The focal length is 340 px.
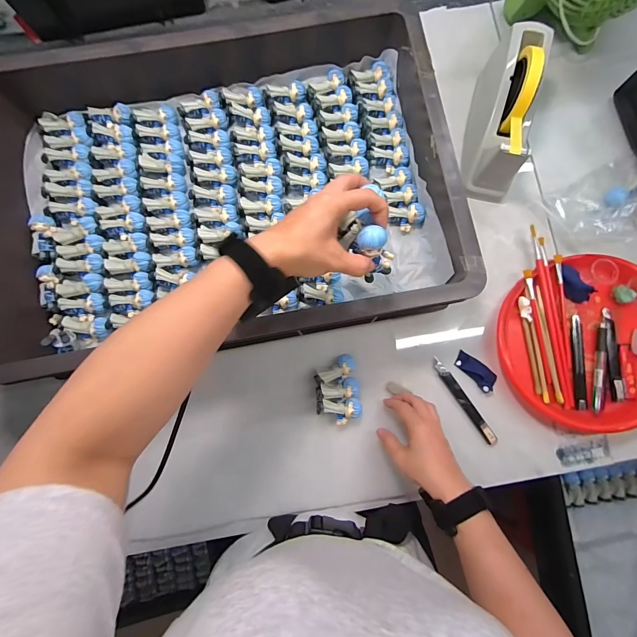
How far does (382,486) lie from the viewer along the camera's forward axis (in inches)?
18.10

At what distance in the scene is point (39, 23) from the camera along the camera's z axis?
0.551 m

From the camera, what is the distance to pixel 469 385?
0.482m

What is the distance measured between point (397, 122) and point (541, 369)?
414 millimetres

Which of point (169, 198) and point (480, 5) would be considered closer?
point (169, 198)

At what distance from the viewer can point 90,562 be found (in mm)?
178

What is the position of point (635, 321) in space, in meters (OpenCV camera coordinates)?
(0.471, 0.005, 0.480)

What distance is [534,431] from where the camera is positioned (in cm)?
46.8

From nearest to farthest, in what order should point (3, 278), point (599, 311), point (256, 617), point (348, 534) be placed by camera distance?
point (256, 617)
point (348, 534)
point (3, 278)
point (599, 311)

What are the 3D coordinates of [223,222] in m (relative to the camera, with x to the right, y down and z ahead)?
(-0.130, -0.133, 0.473)

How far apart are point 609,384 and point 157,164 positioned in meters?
0.709

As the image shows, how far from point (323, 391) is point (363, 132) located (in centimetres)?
38.0

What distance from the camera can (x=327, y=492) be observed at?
473 mm

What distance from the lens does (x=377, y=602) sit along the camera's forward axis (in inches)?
9.26

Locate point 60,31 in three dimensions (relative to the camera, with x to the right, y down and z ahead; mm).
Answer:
(-415, -464, 566)

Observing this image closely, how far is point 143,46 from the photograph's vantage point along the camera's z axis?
0.442 m

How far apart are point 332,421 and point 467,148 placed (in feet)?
1.526

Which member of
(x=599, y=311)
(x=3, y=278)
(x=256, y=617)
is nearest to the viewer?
(x=256, y=617)

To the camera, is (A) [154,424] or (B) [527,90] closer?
(A) [154,424]

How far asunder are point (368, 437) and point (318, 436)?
0.071 metres

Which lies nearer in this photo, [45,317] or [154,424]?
[154,424]

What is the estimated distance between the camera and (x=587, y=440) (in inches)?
18.29

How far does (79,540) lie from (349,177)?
1.084 ft
